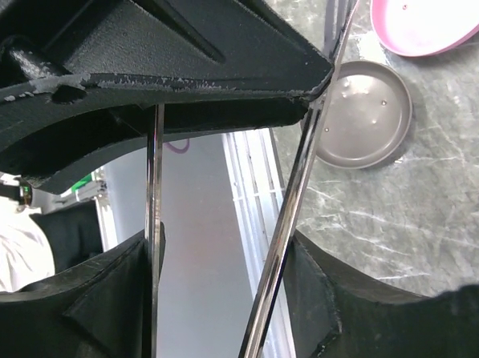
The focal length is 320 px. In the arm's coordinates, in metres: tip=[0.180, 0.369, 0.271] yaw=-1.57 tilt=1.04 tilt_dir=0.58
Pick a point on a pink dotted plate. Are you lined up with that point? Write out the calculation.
Pink dotted plate: at (416, 28)
Where the gripper would land if lowered vertically: (392, 195)
Error right in the picture ≈ 0.019 m
Error up in the picture ≈ 0.166 m
Picture right, in the arm's axes = (cos(yaw), sin(yaw)) = (cos(-1.57), sin(-1.57)) = (0.001, -1.000)
Picture up, in the arm's axes = (-sin(yaw), cos(yaw)) = (1.000, 0.001)
Move = error right · picture right + error up · picture up = 0.019 · (0.001, -1.000) + 0.166 · (1.000, 0.001) = (0.166, -0.019) m
New position = tip + move = (0.180, 0.369) + (0.166, -0.019) = (0.346, 0.350) m
Length of the move = √(0.166² + (-0.019)²) = 0.167 m
Lined up (within 0.02 m)? 0.167 ≥ 0.02, so no
